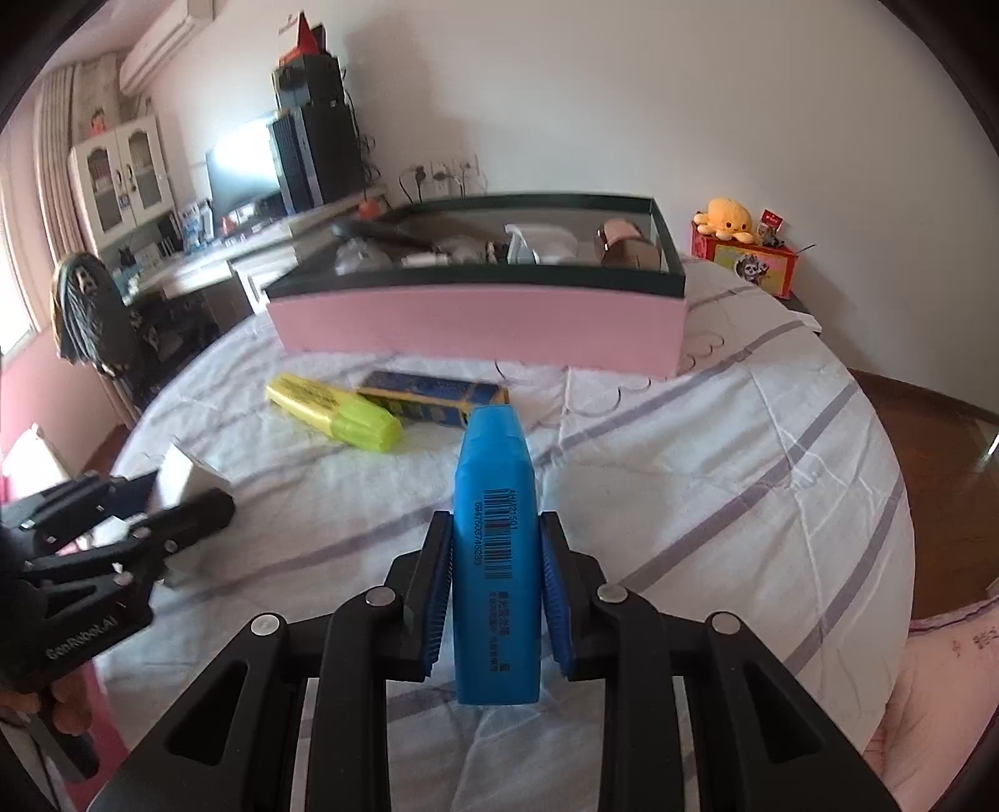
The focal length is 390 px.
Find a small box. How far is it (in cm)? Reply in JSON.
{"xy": [445, 401], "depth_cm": 17.6}
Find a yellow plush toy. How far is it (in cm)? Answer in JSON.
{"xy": [726, 218], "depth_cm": 83.8}
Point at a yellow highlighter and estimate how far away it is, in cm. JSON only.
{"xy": [348, 418], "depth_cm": 17.5}
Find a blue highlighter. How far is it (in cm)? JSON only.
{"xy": [497, 542], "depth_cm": 10.1}
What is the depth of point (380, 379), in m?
0.197
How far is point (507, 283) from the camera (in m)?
0.186
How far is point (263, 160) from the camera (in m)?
1.037
